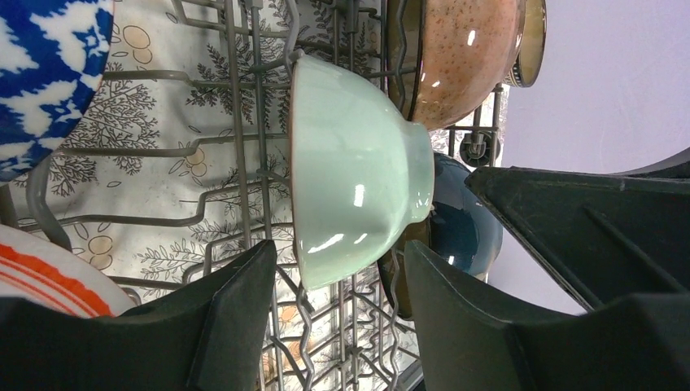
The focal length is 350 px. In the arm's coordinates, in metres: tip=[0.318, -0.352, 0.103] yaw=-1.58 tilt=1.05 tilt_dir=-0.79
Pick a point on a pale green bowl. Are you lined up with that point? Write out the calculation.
Pale green bowl: pixel (358, 171)
Going straight down, the gripper lands at: (341, 243)
Error right in the image ≈ 0.002 m
Error up in the image ≈ 0.031 m
Image right, in the arm's axes = (cos(yaw), sin(yaw)) = (cos(-1.58), sin(-1.58)) = (-0.009, -1.000)
Image up, in the arm's axes = (-sin(yaw), cos(yaw)) = (1.000, -0.009)
Move = error right × image right + error up × image up = 0.002 × (-0.009, -1.000) + 0.031 × (1.000, -0.009) = (0.031, -0.002) m
New position = tip + move = (0.318, -0.352) + (0.031, -0.002) = (0.349, -0.354) m
Length of the move = √(0.031² + (-0.002)²) = 0.031 m
Lined up (within 0.02 m)? 0.031 ≥ 0.02, so no
